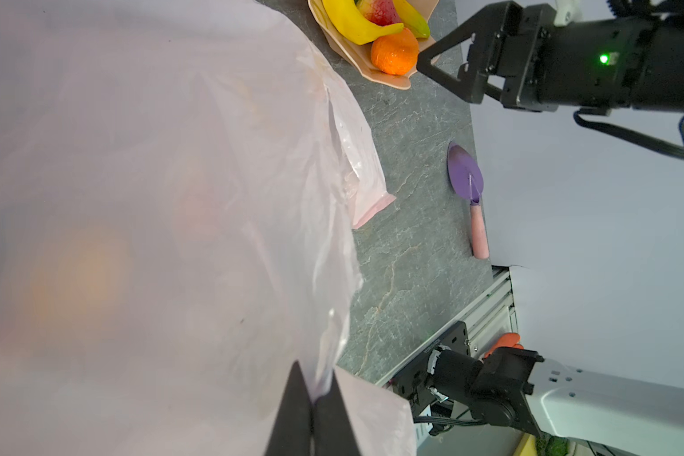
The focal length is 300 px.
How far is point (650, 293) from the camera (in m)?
0.51
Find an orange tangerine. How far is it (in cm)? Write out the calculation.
Pixel: (394, 51)
Opposite edges: (372, 63), (418, 46)
Size in the image = sqrt((418 - 372)**2 + (63 - 46)**2) = 49 px
Real size ~ 5.6 cm
Distance from the camera = focal length * real size / size in the image = 300 * 5.6 / 49 = 34.3 cm
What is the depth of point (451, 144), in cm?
56.4
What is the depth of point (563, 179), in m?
0.55
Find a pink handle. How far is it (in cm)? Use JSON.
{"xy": [479, 233], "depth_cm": 57.3}
